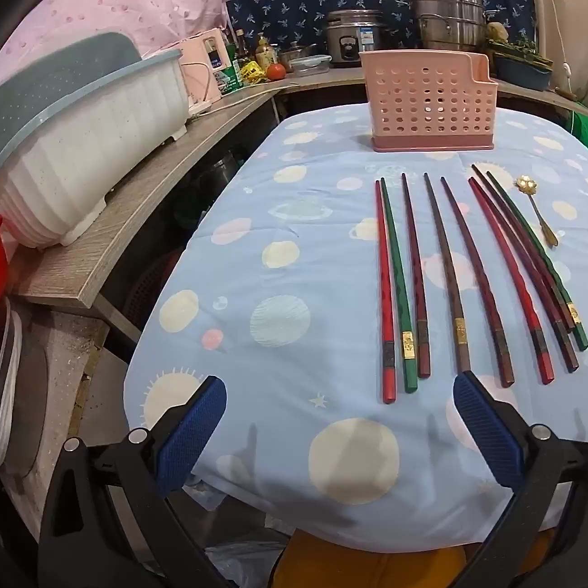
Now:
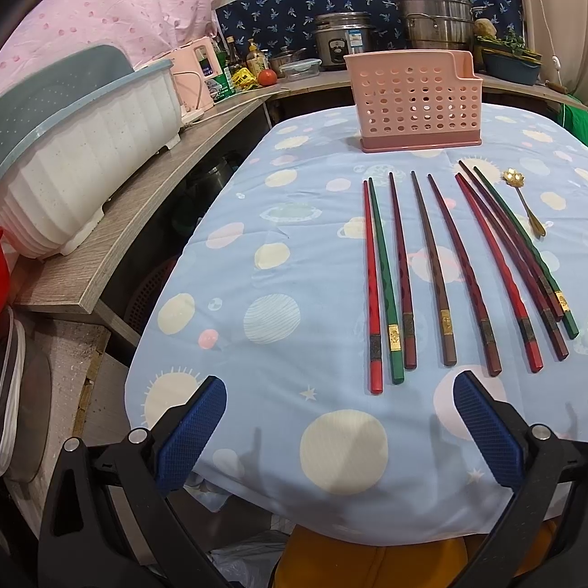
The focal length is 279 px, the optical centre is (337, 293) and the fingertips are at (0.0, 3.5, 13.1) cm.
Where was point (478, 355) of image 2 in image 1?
[491, 366]
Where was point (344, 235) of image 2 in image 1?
[356, 236]
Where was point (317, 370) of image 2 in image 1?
[327, 376]
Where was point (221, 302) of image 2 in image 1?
[227, 301]
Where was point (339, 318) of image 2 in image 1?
[351, 322]
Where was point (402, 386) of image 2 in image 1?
[414, 395]
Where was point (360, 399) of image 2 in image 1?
[372, 407]
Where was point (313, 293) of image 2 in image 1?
[323, 296]
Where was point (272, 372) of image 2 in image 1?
[279, 376]
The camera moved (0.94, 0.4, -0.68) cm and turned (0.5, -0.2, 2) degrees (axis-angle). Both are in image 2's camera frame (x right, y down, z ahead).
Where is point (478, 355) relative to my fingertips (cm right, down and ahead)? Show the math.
Same point in image 1: (491, 366)
Lens distortion: too large to triangulate
Depth ~ 16.1 cm
Right of the camera ~ 9.1 cm
Down from the camera ~ 4.0 cm
From the fingertips = (right, down, depth) - fingertips = (9.1, 4.0, 16.1) - (0.0, 3.5, 13.1) = (9.1, 0.5, 3.0) cm
Between the fingers? no
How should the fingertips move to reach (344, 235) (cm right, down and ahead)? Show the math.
Same point in image 1: (356, 236)
Lens distortion: small
Without the rotation = (356, 236) rotated by (-0.5, 0.2, -2) degrees = (355, 238)
Parallax in x = 355 - 344 = 11 px
Pixels from centre = 355 - 337 = 18 px
Depth = (focal length * move right - pixels from centre * move ahead) / parallax = (279 * 0.94 - 18 * (-0.68)) / 11 = (262.26 - (-12.24)) / 11 = 274.5 / 11 = 25.0 cm
Right of the camera = (x - centre x) * depth / focal length = (344 - 337) * 25.0 / 279 = 0.6 cm
Down from the camera = (y - centre y) * depth / focal length = (235 - 293) * 25.0 / 279 = -5.2 cm
From the fingertips = (right, down, depth) - fingertips = (0.6, -5.2, 25.0) - (0.0, 3.5, 13.1) = (0.6, -8.7, 11.9) cm
Between the fingers? no
